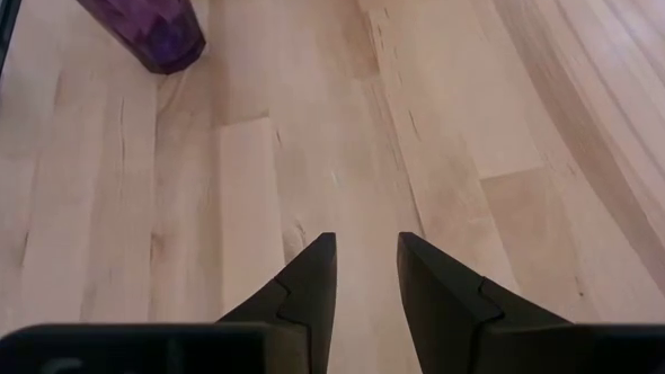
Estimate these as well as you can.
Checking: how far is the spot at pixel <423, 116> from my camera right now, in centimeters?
It's 26.8 cm away.

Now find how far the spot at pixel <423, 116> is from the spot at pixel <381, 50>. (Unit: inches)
My estimate is 2.8 in.

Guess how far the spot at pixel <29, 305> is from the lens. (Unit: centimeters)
Around 24.1 cm.

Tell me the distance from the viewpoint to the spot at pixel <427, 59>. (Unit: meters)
0.287 m or so.

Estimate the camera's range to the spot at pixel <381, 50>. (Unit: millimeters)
Roughly 295 mm.

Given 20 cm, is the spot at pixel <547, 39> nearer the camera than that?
nope

